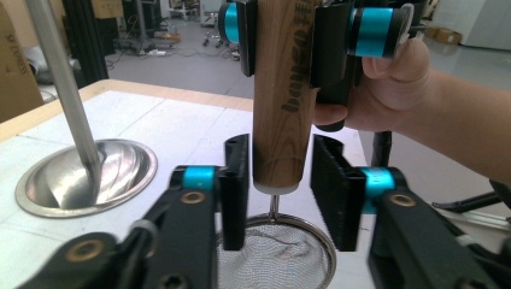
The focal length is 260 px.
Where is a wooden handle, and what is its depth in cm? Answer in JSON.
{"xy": [285, 96], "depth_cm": 8.0}
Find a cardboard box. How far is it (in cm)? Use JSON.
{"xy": [19, 94], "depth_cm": 150.4}
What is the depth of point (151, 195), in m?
0.30
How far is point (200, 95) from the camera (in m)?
0.58
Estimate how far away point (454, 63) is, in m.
3.18
